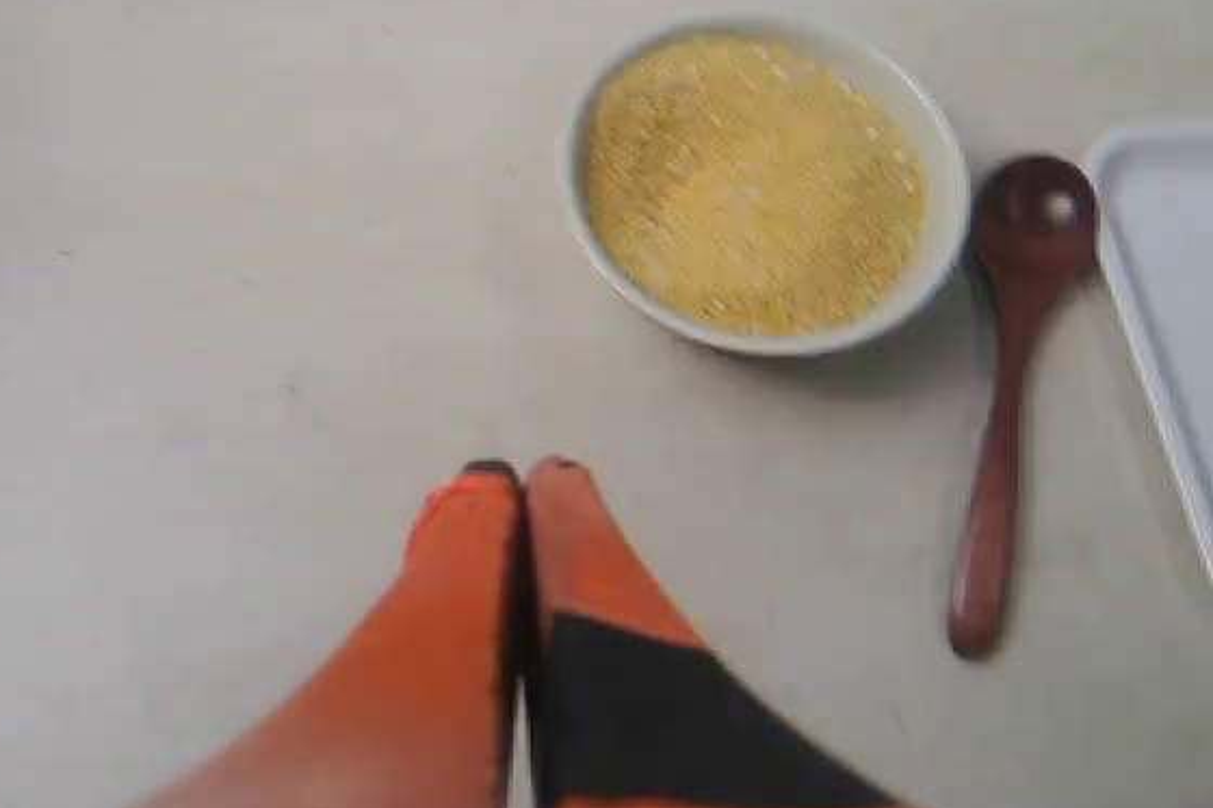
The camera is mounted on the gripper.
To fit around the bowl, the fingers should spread 12 cm.
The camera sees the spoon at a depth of 37 cm.
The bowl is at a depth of 35 cm.
